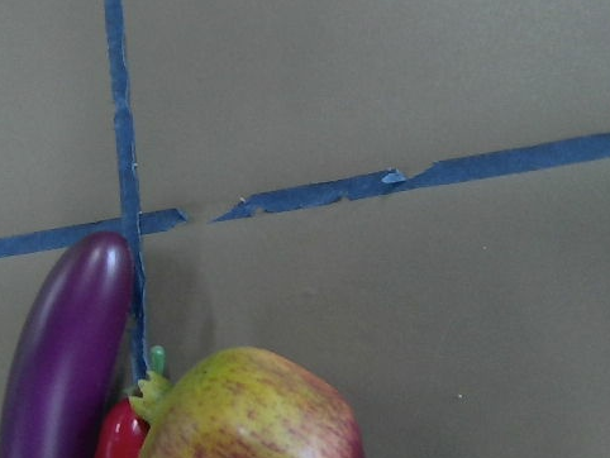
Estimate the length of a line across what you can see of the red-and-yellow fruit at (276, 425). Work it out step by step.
Physical size ≈ 7.0 cm
Edge pixels: (151, 425), (357, 425)
Size in the image = 357 - 151 = 206 px
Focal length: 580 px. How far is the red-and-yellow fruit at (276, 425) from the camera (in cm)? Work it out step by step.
Depth = focal length * physical size / size in the image = 580 * 7.0 / 206 = 19.7 cm
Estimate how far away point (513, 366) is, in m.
0.223
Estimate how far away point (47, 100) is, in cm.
30.4
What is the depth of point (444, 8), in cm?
25.2
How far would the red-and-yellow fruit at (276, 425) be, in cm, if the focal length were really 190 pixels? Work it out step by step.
Depth = focal length * physical size / size in the image = 190 * 7.0 / 206 = 6.5 cm
